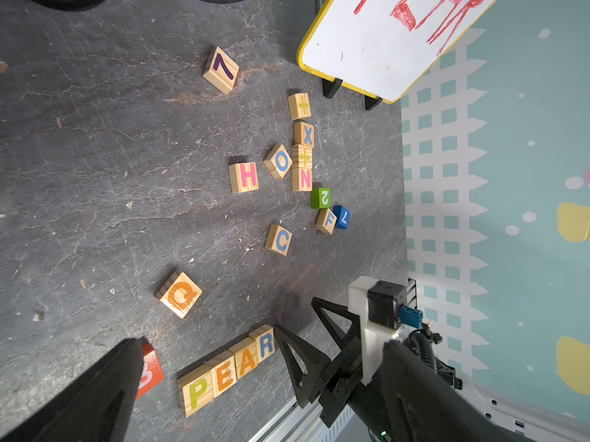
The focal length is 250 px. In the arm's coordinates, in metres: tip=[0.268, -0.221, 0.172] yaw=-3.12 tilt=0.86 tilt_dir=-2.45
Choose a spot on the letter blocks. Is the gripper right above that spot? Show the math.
Letter blocks: pixel (225, 376)
Going straight down, the gripper lands at: (134, 281)
Offset right in the image ≈ 0.086 m
Offset up in the image ≈ -0.105 m
Image right, in the arm's axes = (cos(yaw), sin(yaw)) = (cos(-3.12), sin(-3.12)) = (-1.000, -0.022)
Image up, in the arm's axes = (-sin(yaw), cos(yaw)) = (0.022, -1.000)
Move = offset right × image right + offset up × image up = 0.086 × (-1.000, -0.022) + (-0.105) × (0.022, -1.000) = (-0.088, 0.103) m
New position = tip + move = (0.268, -0.221) + (-0.088, 0.103) = (0.180, -0.118) m
Distance to move = √((-0.088)² + 0.103²) = 0.135 m
Lined up (within 0.02 m)? 0.135 ≥ 0.02, so no
